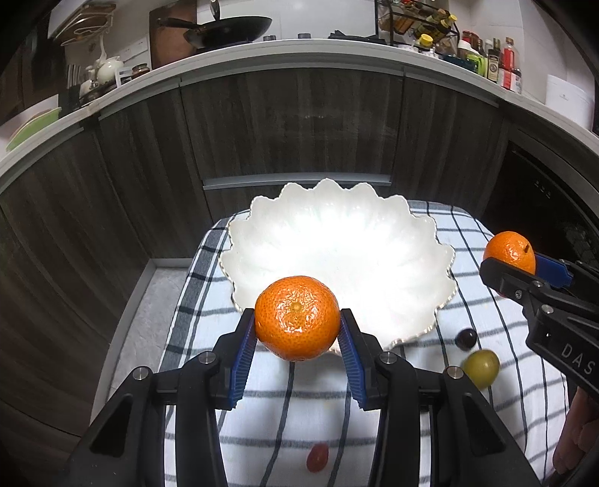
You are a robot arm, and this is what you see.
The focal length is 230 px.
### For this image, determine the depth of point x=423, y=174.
63.3 cm

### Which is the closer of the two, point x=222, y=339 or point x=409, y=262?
Point x=222, y=339

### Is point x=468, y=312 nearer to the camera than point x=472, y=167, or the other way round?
Point x=468, y=312

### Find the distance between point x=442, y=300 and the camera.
20.3 cm

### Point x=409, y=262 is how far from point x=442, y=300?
10.4 cm

